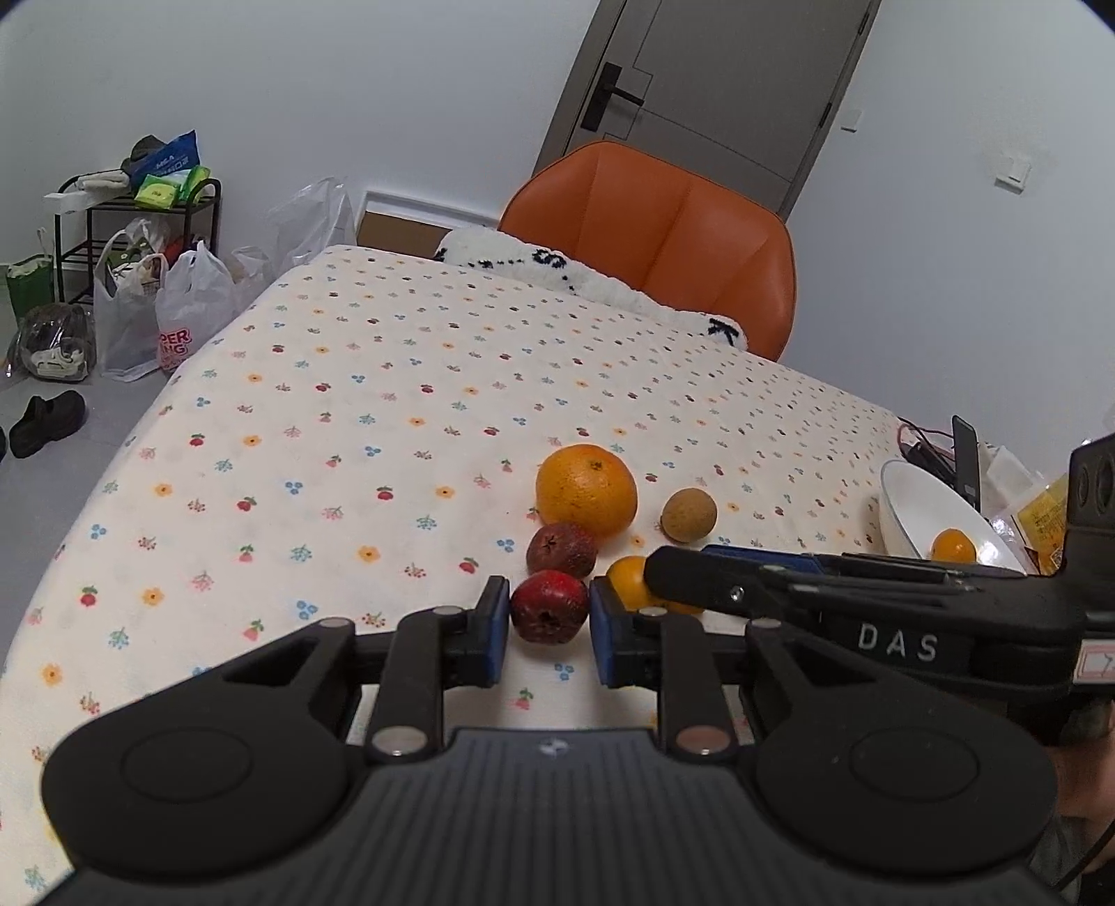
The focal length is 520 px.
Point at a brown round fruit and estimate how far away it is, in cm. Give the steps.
Pixel: (689, 514)
Endpoints: (667, 537), (709, 495)
Size in pixels = sqrt((709 - 667)^2 + (537 - 495)^2) = 59 px
Real size: about 2.8 cm
Depth = focal length * real size / size in pixels = 520 * 2.8 / 59 = 24.7 cm
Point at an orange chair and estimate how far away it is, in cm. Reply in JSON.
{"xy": [663, 231], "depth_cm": 77.1}
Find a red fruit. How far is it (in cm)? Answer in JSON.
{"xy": [550, 606], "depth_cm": 14.3}
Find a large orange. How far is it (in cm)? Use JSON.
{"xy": [587, 488], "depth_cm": 20.2}
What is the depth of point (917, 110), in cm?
95.5
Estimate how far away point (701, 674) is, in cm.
7.8
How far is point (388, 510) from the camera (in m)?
0.197
